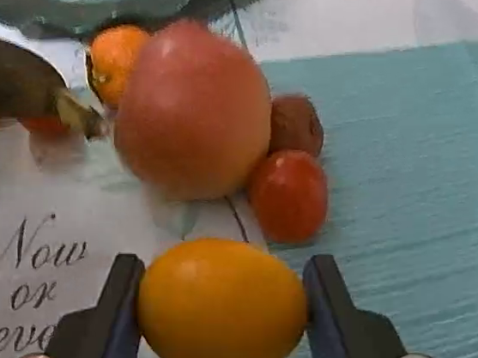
Suppose one were moved onto the camera's line of sight to the other, both keeping their distances. Which of the brownish fruit near (297, 127) or the small yellow-orange fruit near (222, 307) would be blocked? Answer in JSON.

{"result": "the brownish fruit"}

To widen the gap between the brownish fruit near (297, 127) and the small yellow-orange fruit near (222, 307) by moving only the small yellow-orange fruit near (222, 307), should it be shoved left or right in the image? Answer in JSON.

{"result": "left"}

If the brownish fruit near (297, 127) were turned to face toward the small yellow-orange fruit near (222, 307), which way would it face in the image, left or right? Answer in JSON.

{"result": "left"}

If you crop this photo from the top edge downward, is the small yellow-orange fruit near (222, 307) the last of the two to be cut away, compared with the brownish fruit near (297, 127)? Answer in JSON.

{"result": "yes"}

